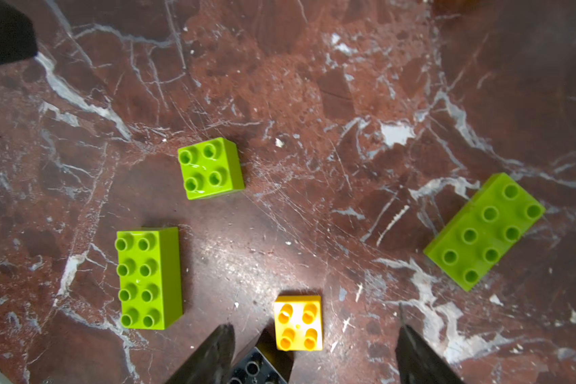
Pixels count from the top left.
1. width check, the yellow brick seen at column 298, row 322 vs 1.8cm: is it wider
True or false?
True
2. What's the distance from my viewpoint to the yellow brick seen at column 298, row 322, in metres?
Approximately 0.15m
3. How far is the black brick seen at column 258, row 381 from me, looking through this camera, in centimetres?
Approximately 15cm
